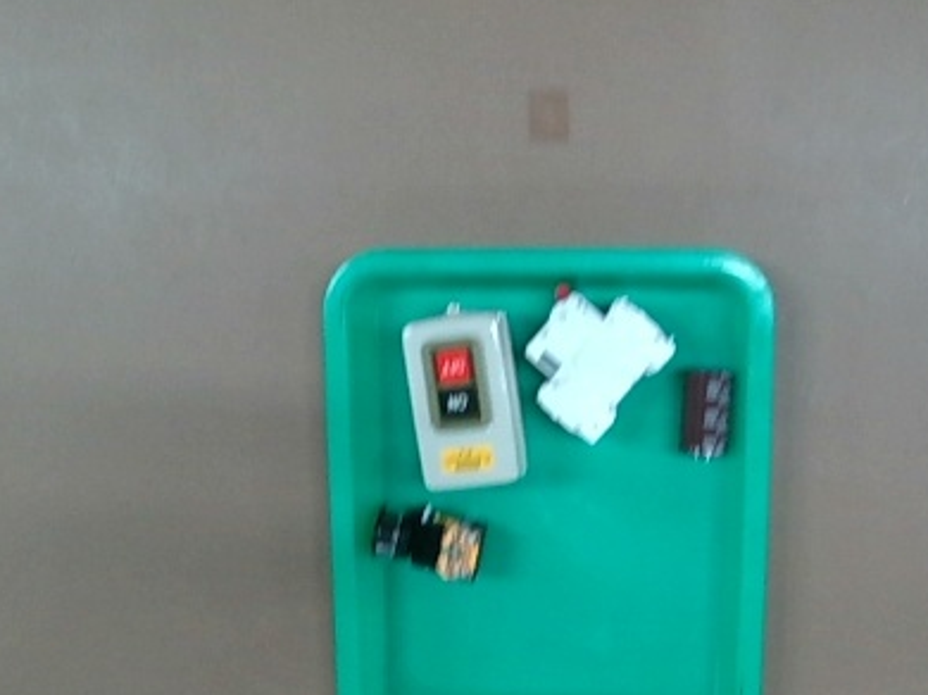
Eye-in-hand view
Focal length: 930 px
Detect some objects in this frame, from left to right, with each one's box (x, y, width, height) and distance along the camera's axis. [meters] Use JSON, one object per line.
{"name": "white circuit breaker", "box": [402, 305, 124, 185], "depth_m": 0.521}
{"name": "white circuit breaker", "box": [526, 293, 150, 152], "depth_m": 0.533}
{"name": "black cylindrical capacitor", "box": [681, 369, 54, 90], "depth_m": 0.539}

